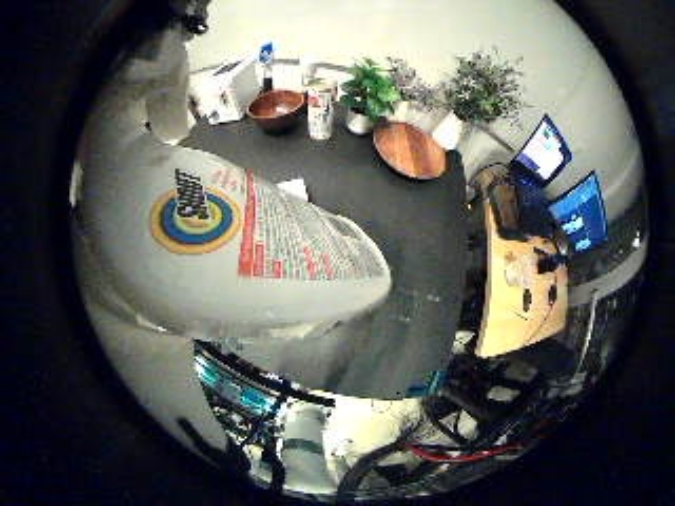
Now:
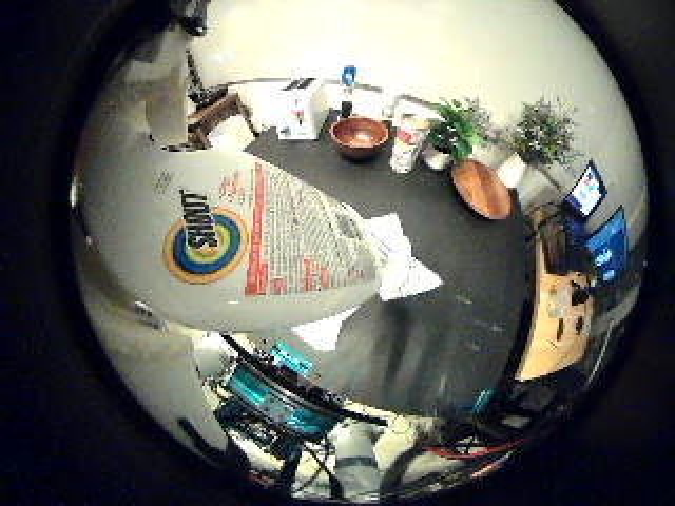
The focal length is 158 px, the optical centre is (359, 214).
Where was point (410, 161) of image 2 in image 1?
[325, 126]
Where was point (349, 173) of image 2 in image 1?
[270, 147]
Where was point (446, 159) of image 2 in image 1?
[366, 121]
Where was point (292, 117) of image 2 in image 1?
[217, 100]
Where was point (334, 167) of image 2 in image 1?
[256, 143]
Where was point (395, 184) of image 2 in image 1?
[315, 152]
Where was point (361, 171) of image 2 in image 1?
[281, 143]
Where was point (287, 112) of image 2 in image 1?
[213, 97]
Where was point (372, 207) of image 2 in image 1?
[283, 175]
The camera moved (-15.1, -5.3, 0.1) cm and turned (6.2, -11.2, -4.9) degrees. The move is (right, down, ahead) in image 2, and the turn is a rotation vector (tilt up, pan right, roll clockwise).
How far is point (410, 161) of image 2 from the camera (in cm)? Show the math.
Match in image 1: (325, 126)
Lens distortion: too large to triangulate
Depth by eye ≈ 45.3 cm
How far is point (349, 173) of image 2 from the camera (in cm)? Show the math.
Match in image 1: (270, 147)
Lens distortion: too large to triangulate
Depth by eye ≈ 48.7 cm
